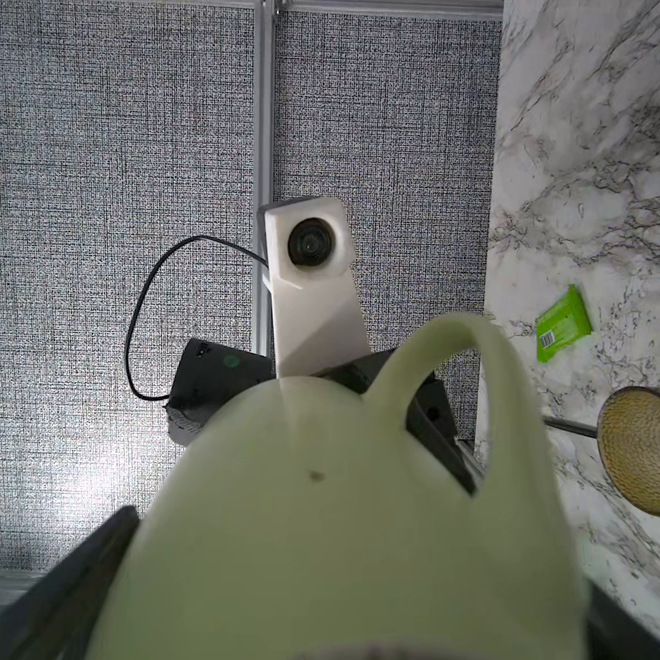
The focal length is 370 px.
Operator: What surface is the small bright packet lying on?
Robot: The marble-patterned surface
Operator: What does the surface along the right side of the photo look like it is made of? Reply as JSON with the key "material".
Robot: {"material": "marble"}
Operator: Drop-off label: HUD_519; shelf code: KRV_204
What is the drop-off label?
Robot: The drop-off label is HUD_519.
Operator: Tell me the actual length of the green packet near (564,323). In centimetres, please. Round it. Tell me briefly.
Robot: Roughly 6 cm.
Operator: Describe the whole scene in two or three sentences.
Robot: A pale green cup with a handle fills the lower part of the view, close to the camera. Behind it are a white piece with a round lens, a black cable and some dark parts, in front of a grey woven-textured panel. On the right, a marble-patterned surface holds a small green packet and a round, tan, textured object.
